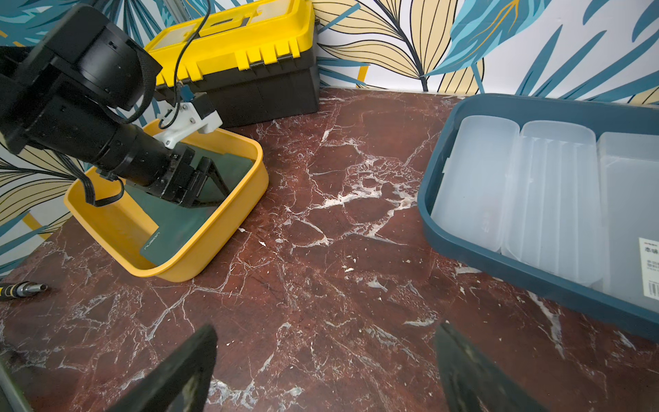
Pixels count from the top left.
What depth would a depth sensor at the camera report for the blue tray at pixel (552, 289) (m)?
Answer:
0.209 meters.
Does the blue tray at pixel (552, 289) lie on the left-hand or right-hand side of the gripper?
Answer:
Right.
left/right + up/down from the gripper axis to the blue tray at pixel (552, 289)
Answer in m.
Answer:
0.206 meters right, then 0.071 meters down.
